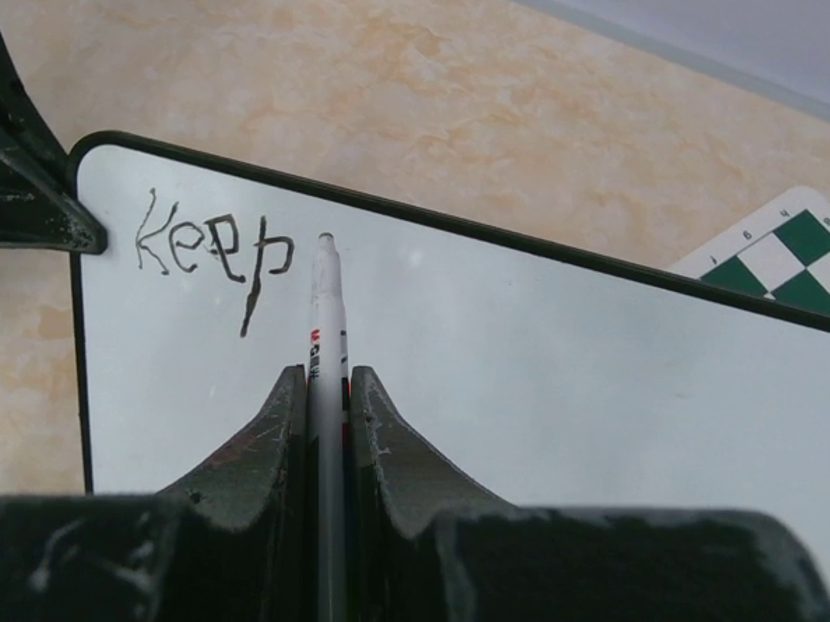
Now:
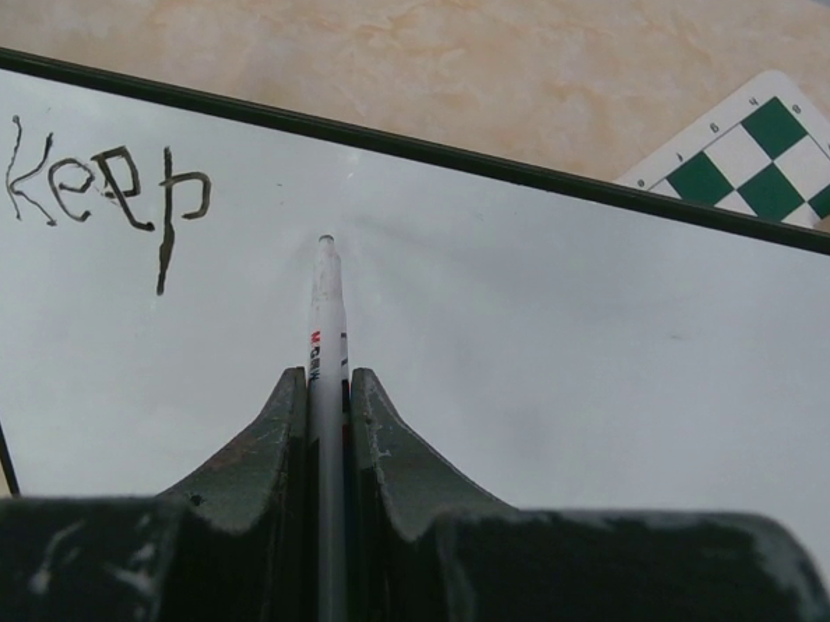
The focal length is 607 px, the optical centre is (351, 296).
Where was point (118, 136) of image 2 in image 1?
[227, 206]
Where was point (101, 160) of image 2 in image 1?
[211, 224]
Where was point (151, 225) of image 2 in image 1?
[243, 278]
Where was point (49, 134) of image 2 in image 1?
[175, 203]
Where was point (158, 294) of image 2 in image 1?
[241, 336]
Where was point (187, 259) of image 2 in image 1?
[268, 307]
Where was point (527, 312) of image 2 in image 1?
[549, 366]
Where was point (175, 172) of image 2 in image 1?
[267, 236]
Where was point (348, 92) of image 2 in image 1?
[409, 191]
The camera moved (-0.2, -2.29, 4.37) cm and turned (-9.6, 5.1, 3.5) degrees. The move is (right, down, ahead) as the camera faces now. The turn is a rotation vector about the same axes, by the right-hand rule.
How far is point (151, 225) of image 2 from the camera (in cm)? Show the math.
Match in image 1: (243, 278)
Lens distortion: small
Without the rotation = (243, 278) rotated by (9.6, -5.1, -3.5) degrees = (179, 182)
Shift in y = 182 − 225 = -43 px
Pixels from centre = 182 − 296 = -114 px
Depth = (focal length × move down − pixels from centre × move ahead) / shift = (607 × (-2.29) − (-114) × 4.37) / (-43) = (-1390.03 − (-498.18)) / (-43) = -891.85 / (-43) = 20.7 cm
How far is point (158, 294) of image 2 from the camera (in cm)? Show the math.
Match in image 1: (241, 336)
Lens distortion: small
Without the rotation = (241, 336) rotated by (9.6, -5.1, -3.5) degrees = (183, 242)
Shift in y = 242 − 294 = -52 px
Pixels from centre = 242 − 296 = -54 px
Depth = (focal length × move down − pixels from centre × move ahead) / shift = (607 × (-2.29) − (-54) × 4.37) / (-52) = (-1390.03 − (-235.98)) / (-52) = -1154.05 / (-52) = 22.2 cm
